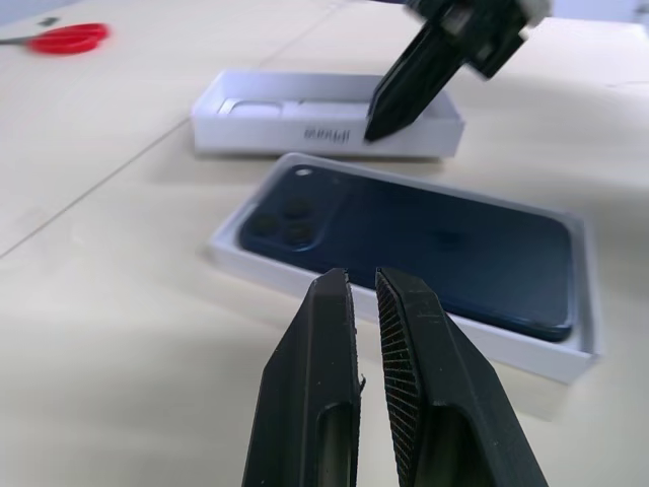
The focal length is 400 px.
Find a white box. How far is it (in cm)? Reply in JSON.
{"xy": [294, 106], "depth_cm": 33.9}
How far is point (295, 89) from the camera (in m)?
0.347
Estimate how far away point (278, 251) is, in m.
0.196
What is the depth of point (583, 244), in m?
0.203
